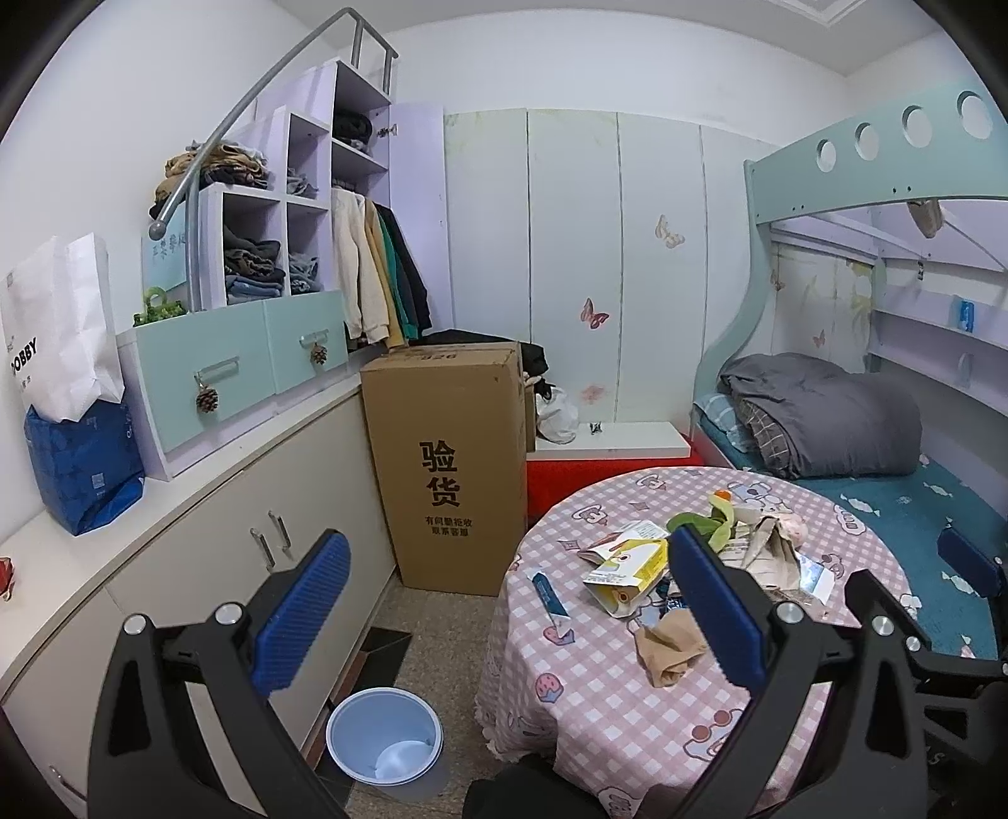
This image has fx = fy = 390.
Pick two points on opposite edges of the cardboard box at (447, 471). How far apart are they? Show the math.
Actual span ~ 45.8 cm
Edge pixels: (377, 476), (525, 466)
Span in the image = sqrt((525 - 377)**2 + (476 - 466)**2) = 148 px
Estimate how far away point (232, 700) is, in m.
0.039
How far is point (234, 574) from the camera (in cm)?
55.6
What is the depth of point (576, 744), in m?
0.232
